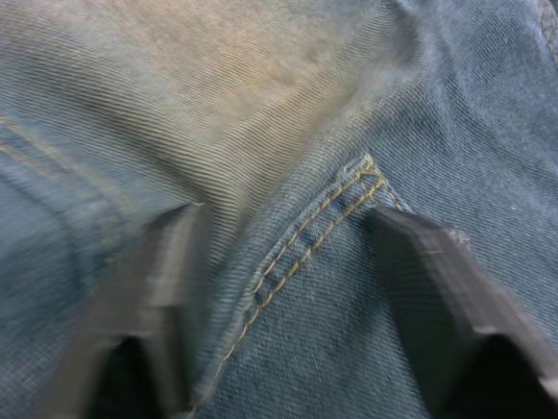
(1) How do the spot at (x=551, y=267) and the spot at (x=75, y=234) compare, which is closer to the camera?
Solution: spot at (x=75, y=234)
(2) How far off is the spot at (x=321, y=188) from whoever took this picture (m)?
Solution: 0.103
(3) Need depth of the spot at (x=536, y=126) from the camera. (in m)
Solution: 0.126
(4) how far between the spot at (x=240, y=357) and the spot at (x=551, y=267)
(in m)
Solution: 0.093
(5) what depth is the spot at (x=37, y=138) at
(in m)
Solution: 0.090
(6) Q: distance between the spot at (x=536, y=126) and the spot at (x=440, y=86) (m)?
Solution: 0.038
(7) please estimate depth for the spot at (x=240, y=357)
(in m)
Solution: 0.087
(8) How far is the spot at (x=440, y=86) from where the picture was taken (m)?
Solution: 0.117
